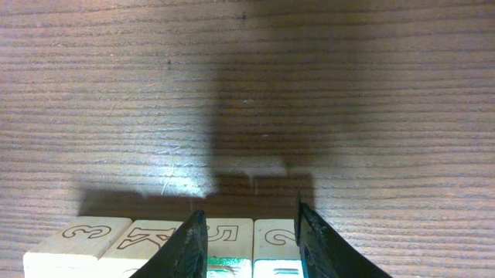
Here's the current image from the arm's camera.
Where is the block at pixel (64,257) relative to my fingertips, in my own frame, in metres? -> Left 0.072 metres, down 0.014 metres, back 0.002 metres.
